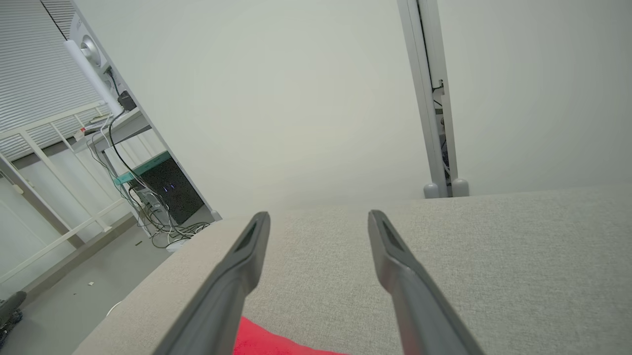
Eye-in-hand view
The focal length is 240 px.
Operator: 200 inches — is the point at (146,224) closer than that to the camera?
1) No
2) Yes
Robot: 2)
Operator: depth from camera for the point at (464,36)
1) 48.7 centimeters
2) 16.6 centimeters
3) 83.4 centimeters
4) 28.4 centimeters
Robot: 1)
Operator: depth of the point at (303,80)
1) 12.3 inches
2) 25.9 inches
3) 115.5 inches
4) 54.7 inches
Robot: 2)
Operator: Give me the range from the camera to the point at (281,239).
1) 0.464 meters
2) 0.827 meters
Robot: 1)
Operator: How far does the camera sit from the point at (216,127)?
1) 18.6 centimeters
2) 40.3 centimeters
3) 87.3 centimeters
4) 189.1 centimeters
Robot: 3)
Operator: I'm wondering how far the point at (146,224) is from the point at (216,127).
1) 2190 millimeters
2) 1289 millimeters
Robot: 2)
